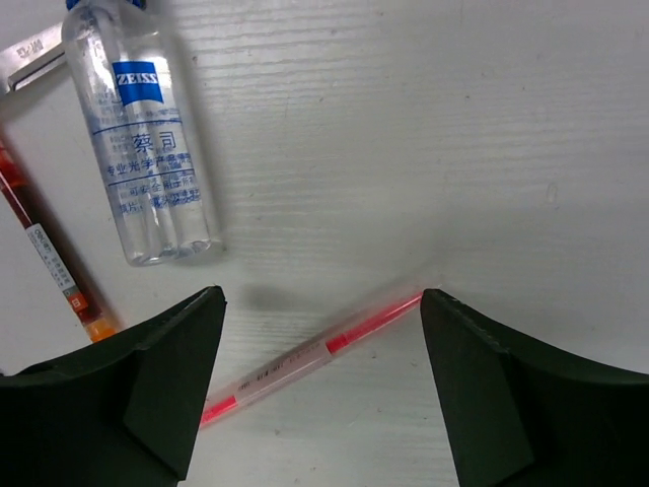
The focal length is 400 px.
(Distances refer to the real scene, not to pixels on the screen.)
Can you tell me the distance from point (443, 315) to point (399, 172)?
57mm

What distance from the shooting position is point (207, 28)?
0.486 ft

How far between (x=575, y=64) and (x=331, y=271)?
4.49 inches

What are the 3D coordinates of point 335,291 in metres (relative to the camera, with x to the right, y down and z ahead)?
(0.006, 0.020, 0.164)

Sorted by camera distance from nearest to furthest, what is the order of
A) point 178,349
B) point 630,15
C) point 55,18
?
point 178,349
point 630,15
point 55,18

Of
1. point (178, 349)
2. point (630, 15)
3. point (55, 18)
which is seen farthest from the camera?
point (55, 18)

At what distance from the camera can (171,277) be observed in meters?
0.171

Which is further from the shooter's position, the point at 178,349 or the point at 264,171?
the point at 264,171

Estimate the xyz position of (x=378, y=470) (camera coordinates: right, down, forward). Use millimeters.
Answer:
(26, 103, 179)

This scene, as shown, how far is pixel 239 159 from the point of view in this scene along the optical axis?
0.515ft

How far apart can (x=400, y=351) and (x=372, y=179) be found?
0.236 ft

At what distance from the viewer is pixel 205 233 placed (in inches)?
5.83

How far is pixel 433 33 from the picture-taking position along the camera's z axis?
0.140 metres

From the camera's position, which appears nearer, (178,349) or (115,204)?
(178,349)

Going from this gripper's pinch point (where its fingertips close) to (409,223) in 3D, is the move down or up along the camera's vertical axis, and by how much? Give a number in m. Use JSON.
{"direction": "up", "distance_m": 0.028}

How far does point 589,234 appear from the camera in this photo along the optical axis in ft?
0.483

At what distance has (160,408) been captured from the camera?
94 millimetres

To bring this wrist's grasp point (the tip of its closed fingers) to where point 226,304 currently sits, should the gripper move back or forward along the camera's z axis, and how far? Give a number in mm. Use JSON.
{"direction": "forward", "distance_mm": 21}

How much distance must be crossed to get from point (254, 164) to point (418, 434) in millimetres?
134

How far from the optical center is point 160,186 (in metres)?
0.137

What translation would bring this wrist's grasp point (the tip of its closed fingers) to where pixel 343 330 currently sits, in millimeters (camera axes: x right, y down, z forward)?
(9, 16, 18)

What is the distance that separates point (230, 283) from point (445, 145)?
10.2cm

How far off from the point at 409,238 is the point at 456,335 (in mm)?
54

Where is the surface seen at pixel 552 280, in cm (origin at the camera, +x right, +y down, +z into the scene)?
(8.9, 1.5, 15.2)

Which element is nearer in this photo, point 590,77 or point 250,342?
point 590,77

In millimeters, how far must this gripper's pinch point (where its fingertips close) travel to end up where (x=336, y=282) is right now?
16

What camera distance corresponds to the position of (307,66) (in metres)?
0.147
